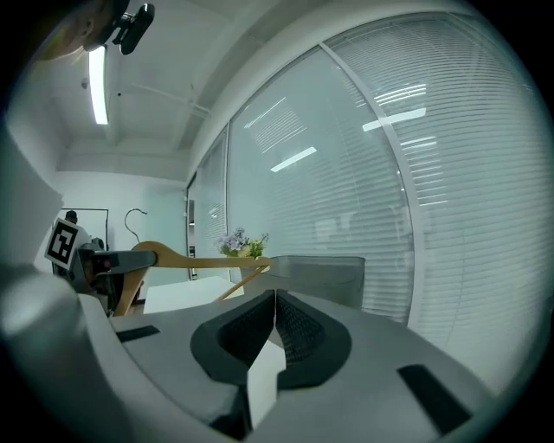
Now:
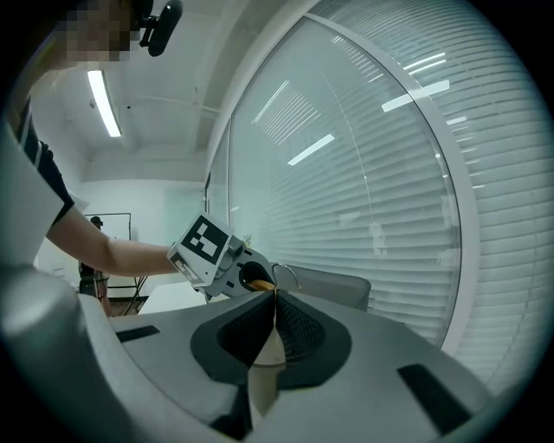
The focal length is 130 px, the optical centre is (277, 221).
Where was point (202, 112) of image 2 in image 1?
[194, 110]
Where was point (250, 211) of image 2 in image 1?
[256, 214]
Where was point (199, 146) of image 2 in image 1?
[183, 144]
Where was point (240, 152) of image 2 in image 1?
[243, 159]
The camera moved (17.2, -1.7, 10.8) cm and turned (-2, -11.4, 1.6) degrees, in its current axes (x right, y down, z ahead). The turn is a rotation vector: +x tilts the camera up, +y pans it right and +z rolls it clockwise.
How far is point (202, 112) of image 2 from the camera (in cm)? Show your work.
Match in image 1: (194, 110)
Lens distortion: too large to triangulate
Estimated depth ≈ 175.0 cm
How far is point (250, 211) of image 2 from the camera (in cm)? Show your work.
Match in image 1: (256, 214)
Lens distortion: small
Corrected for the turn = (256, 214) rotated by (2, 11.4, -1.6) degrees = (282, 210)
Parallax in x = 282 − 250 = 32 px
Pixels from centre = 282 − 277 = 5 px
Depth = (focal length × move right − pixels from centre × move ahead) / parallax = (130 × 17.2 − 5 × 10.8) / 32 = (2236 − 54) / 32 = 2182 / 32 = 68.2 cm
